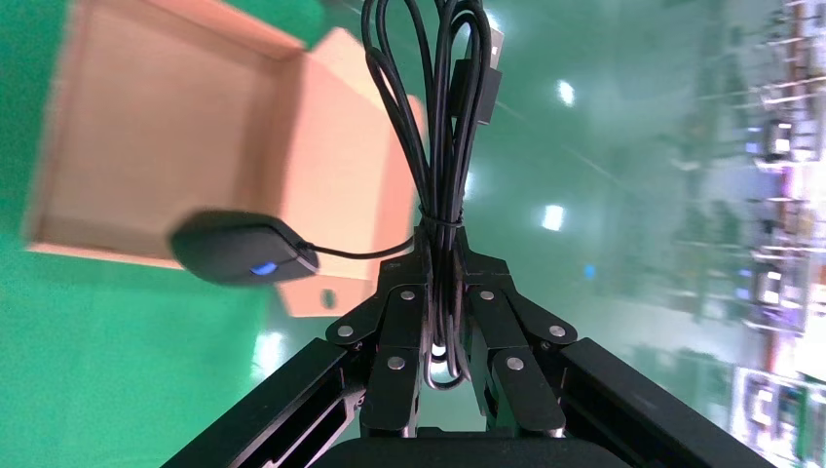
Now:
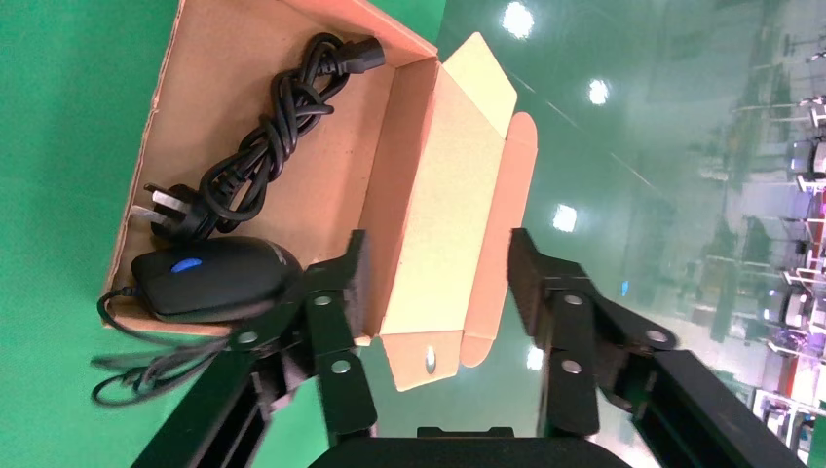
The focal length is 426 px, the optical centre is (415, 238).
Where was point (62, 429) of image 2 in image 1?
[7, 341]
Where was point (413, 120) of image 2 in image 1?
[291, 100]
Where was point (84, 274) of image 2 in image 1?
[18, 221]
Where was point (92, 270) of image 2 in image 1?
[25, 218]
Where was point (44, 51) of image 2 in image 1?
out of view
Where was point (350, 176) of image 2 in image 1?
[245, 149]
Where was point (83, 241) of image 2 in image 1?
[16, 196]
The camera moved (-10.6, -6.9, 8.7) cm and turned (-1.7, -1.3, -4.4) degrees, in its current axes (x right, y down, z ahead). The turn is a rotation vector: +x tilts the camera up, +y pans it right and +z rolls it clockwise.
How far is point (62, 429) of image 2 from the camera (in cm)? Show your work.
Same point in image 1: (7, 341)
Lens distortion: small
Without the rotation = (7, 341) rotated by (1.7, 1.3, 4.4) degrees = (21, 295)
Shift in y = 295 - 429 = -134 px
Pixels from centre = 295 - 238 = 57 px
Depth = (focal length * move down - pixels from centre * move ahead) / shift = (426 * (-6.9) - 57 * 8.7) / (-134) = (-2939.4 - 495.9) / (-134) = -3435.3 / (-134) = 25.6 cm
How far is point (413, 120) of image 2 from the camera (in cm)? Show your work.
Same point in image 1: (291, 100)
Lens distortion: small
Without the rotation = (291, 100) rotated by (1.7, 1.3, 4.4) degrees = (312, 78)
Shift in x = 312 - 413 = -101 px
Pixels from centre = 312 - 415 = -103 px
Depth = (focal length * move right - pixels from centre * move ahead) / shift = (426 * (-10.6) - (-103) * 8.7) / (-101) = (-4515.6 - (-896.1)) / (-101) = -3619.5 / (-101) = 35.8 cm
